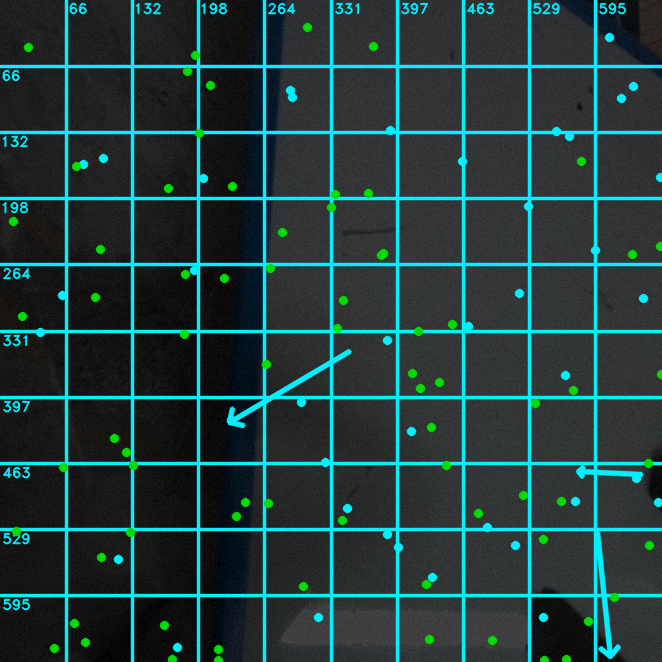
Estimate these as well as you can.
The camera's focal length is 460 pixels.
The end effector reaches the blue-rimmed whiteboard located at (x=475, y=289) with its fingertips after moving 37 mm right, 41 mm up and 71 mm forward.
